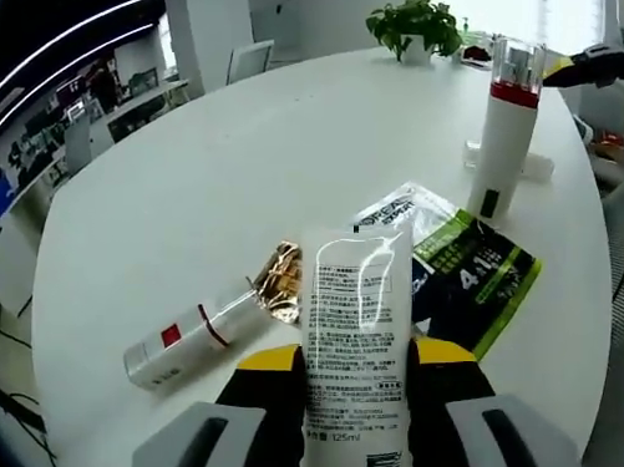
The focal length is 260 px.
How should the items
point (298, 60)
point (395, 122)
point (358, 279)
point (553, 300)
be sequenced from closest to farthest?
point (358, 279) → point (553, 300) → point (395, 122) → point (298, 60)

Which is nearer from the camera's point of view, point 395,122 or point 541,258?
point 541,258

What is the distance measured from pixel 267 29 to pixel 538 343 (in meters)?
3.797

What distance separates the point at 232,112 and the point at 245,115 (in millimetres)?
70

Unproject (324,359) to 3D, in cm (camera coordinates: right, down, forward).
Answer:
(0.4, 5.1, 9.8)

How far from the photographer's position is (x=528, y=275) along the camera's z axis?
0.156m

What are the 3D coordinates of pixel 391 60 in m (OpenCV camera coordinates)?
(0.313, -0.730, 0.896)

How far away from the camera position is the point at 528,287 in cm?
15.0

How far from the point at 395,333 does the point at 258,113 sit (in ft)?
1.774

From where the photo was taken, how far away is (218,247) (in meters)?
0.244

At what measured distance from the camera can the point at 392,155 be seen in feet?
1.023

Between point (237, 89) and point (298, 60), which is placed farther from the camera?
point (298, 60)

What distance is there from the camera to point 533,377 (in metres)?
0.104

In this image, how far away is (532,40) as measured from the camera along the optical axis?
1093mm

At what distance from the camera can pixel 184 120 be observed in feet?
2.079

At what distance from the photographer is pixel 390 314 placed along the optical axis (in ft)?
0.339

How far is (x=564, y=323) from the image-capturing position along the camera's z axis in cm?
11.9

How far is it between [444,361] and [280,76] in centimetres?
100.8

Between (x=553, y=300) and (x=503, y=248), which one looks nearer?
(x=553, y=300)

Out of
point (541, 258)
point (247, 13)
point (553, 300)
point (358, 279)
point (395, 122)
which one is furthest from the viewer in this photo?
point (247, 13)

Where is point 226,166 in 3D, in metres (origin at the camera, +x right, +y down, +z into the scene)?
(-0.127, -0.095, 0.361)

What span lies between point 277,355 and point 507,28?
2562 mm

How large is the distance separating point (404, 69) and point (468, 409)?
0.969m
